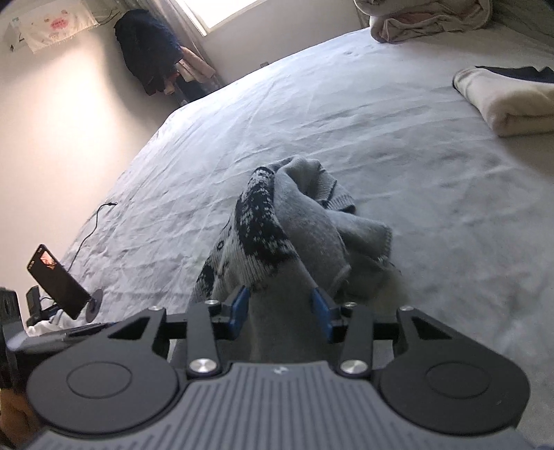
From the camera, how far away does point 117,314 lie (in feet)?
1.18

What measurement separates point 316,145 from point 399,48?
50.8 centimetres

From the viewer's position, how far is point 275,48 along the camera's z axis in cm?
191.7

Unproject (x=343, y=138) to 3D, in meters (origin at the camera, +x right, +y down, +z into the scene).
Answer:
(0.096, -0.137, 0.363)

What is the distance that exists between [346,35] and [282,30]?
118.5 cm

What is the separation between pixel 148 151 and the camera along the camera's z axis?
1.20 metres

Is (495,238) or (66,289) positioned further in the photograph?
(66,289)

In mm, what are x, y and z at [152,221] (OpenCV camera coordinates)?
(-282, -18, 524)

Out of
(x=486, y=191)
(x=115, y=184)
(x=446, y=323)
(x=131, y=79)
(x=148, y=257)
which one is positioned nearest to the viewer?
(x=446, y=323)

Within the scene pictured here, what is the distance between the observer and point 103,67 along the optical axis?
1.52m

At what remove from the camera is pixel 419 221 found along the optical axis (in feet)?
0.70

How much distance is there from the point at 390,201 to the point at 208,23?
268.8 cm

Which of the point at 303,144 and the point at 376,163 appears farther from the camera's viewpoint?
the point at 303,144

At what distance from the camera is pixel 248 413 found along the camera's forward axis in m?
0.04

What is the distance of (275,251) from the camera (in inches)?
5.85

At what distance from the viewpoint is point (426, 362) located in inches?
2.07

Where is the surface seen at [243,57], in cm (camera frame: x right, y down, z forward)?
(-34.5, -163.0, 202.2)

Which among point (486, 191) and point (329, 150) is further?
point (329, 150)

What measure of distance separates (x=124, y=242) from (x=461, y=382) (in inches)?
25.71

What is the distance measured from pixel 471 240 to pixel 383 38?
822mm

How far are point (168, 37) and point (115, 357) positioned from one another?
8.299 ft

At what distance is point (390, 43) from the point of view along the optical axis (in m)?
0.60

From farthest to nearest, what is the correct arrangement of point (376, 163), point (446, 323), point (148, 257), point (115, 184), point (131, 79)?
point (131, 79) > point (115, 184) > point (148, 257) > point (376, 163) > point (446, 323)
